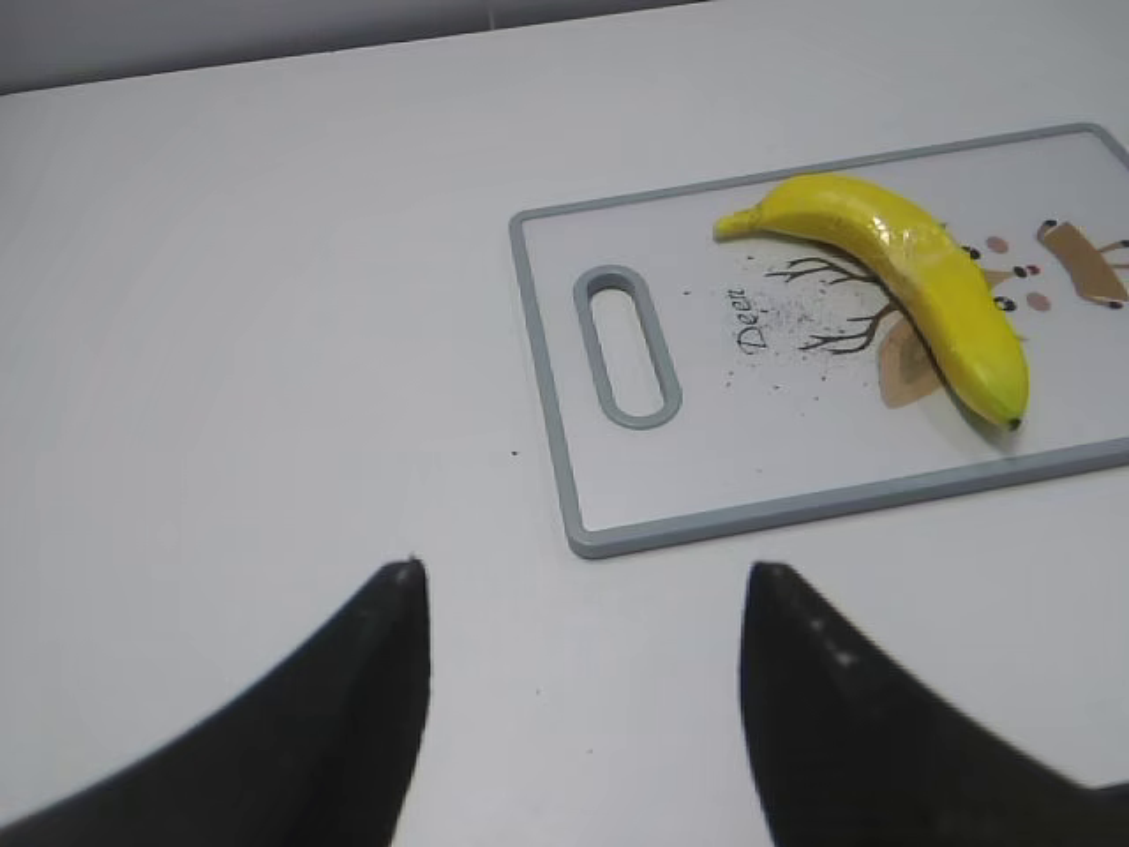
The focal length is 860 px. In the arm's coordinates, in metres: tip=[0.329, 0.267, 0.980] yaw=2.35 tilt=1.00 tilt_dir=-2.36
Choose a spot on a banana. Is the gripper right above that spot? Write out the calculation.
Banana: at (849, 212)
Spot straight below the gripper: below the picture
Offset right in the picture ≈ 0.140 m
Offset up in the picture ≈ 0.301 m
Picture right, in the arm's axes = (cos(yaw), sin(yaw)) = (cos(2.35), sin(2.35)) = (-0.703, 0.711)
Picture up, in the arm's axes = (-sin(yaw), cos(yaw)) = (-0.711, -0.703)
Move = offset right × picture right + offset up × picture up = 0.140 × (-0.703, 0.711) + 0.301 × (-0.711, -0.703) = (-0.312, -0.112) m
New position = tip + move = (0.329, 0.267) + (-0.312, -0.112) = (0.017, 0.155) m
Distance to move = √((-0.312)² + (-0.112)²) = 0.331 m
Lined up (within 0.02 m)? 0.331 ≥ 0.02, so no
